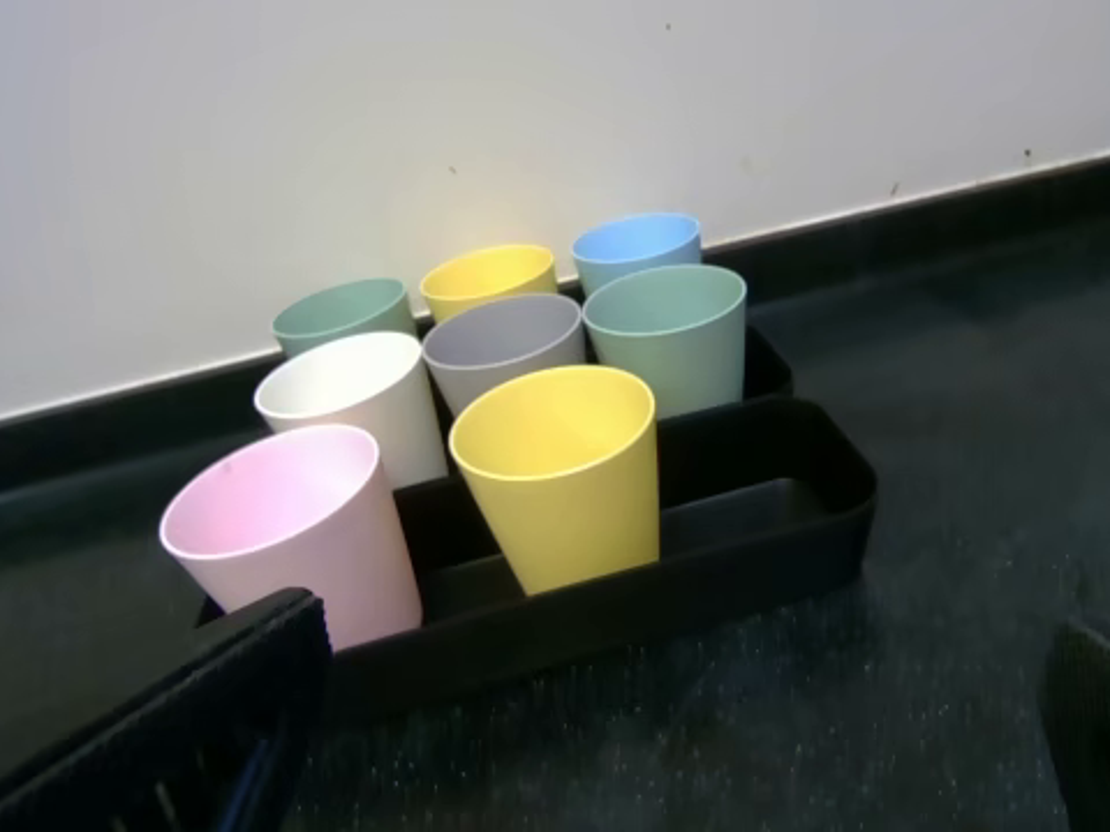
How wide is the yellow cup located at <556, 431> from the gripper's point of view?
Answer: 6.5 cm.
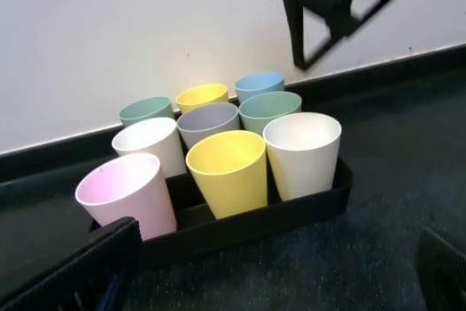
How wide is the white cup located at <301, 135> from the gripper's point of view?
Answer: 6.6 cm.
